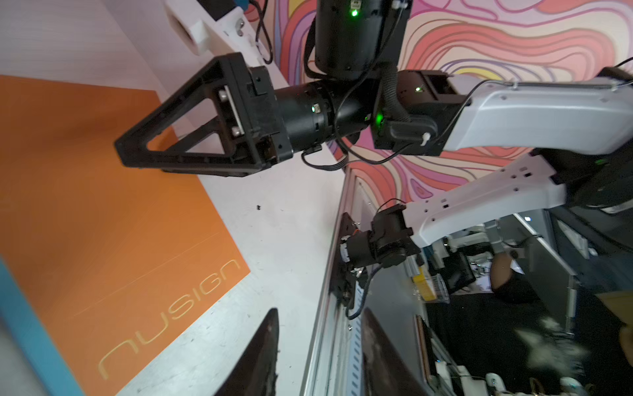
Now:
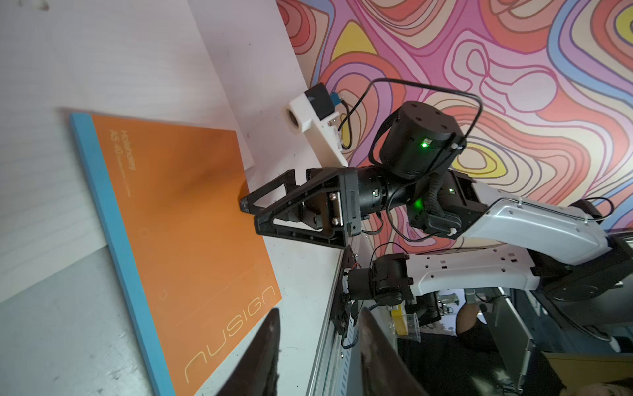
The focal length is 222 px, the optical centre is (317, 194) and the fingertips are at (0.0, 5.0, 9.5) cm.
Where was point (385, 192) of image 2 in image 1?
[330, 107]
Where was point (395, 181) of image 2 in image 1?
[341, 91]
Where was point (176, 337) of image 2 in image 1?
[80, 327]
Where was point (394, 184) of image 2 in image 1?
[341, 95]
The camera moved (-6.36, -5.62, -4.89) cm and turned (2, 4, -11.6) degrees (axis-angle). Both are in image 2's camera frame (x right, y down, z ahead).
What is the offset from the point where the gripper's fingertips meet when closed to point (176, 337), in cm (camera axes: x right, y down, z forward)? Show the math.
Match in image 1: (80, 327)
Lens distortion: small
Without the rotation = (80, 327) rotated by (-2, -4, 11.6) degrees = (13, 292)
Parallax in x = 13 - 176 = -163 px
Pixels from centre = 13 - 317 = -304 px
Depth = (focal length * move right - pixels from centre * move ahead) / parallax = (222 * (-6.36) - (-304) * (-4.89)) / (-163) = (-1411.92 - 1486.56) / (-163) = -2898.48 / (-163) = 17.8 cm
Right of the camera ~ -11.4 cm
Down from the camera ~ 10.7 cm
Offset = (right, down, depth) - fingertips = (-11.4, 10.7, 17.8) - (0.0, 5.0, 9.5) = (-11.4, 5.7, 8.3) cm
Between the fingers? no
